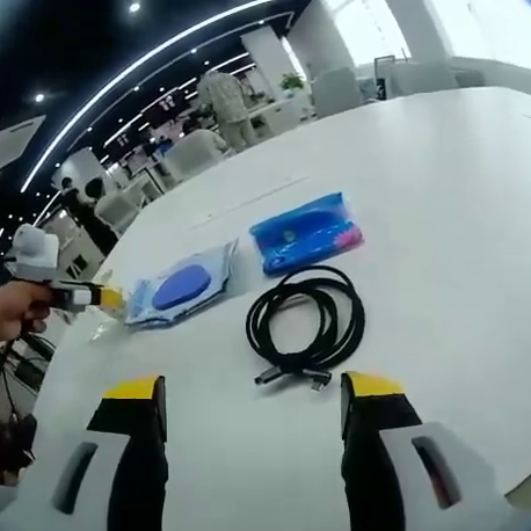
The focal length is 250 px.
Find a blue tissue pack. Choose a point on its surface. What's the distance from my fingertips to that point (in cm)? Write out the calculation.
Where the fingertips would meet: pixel (271, 373), depth ≈ 12.8 cm
Blue tissue pack: pixel (312, 232), depth ≈ 30.0 cm
Ahead = object depth − fingertip depth = 30.0 − 12.8 = 17.2 cm
Right of the fingertips ≈ 6.5 cm
Down from the fingertips ≈ -10.7 cm
Total distance = √(ahead² + right² + down²) = √(17.2² + 6.5² + (-10.7)²) = 21.3 cm
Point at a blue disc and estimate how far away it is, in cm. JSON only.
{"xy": [186, 284], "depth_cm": 36.2}
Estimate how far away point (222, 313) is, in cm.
29.9
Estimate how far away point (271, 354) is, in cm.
20.5
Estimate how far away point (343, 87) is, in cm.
156.2
